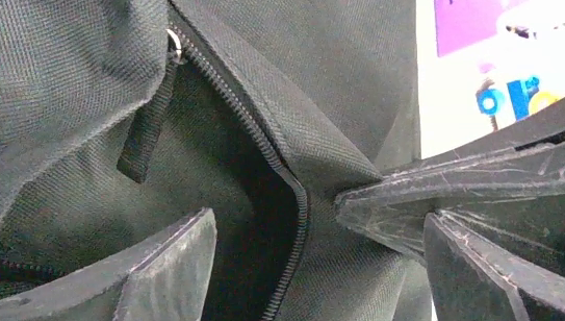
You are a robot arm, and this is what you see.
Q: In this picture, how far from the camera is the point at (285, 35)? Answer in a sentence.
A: It's roughly 0.191 m from the lens.
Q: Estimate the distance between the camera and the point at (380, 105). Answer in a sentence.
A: I'd estimate 0.211 m.
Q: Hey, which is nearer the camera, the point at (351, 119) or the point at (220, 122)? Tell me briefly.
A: the point at (220, 122)
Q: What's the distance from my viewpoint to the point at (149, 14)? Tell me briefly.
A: Approximately 0.128 m.
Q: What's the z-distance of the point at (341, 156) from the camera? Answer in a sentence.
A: I'd say 0.152 m.
